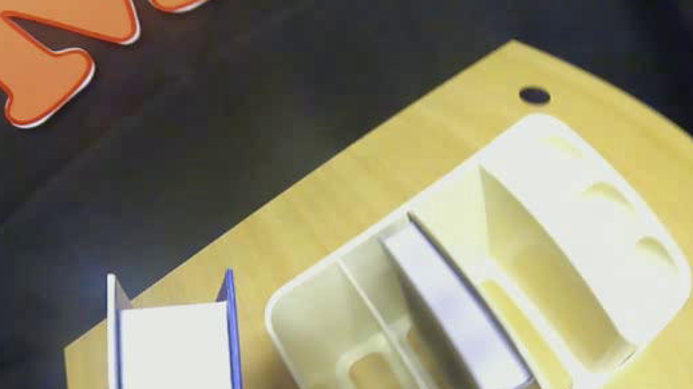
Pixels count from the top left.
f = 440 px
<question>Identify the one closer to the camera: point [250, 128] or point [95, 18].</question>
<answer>point [95, 18]</answer>
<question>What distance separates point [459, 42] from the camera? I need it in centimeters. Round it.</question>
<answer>approximately 69 centimetres</answer>
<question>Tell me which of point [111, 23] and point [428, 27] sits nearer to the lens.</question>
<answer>point [111, 23]</answer>
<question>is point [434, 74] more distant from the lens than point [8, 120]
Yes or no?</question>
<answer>yes</answer>
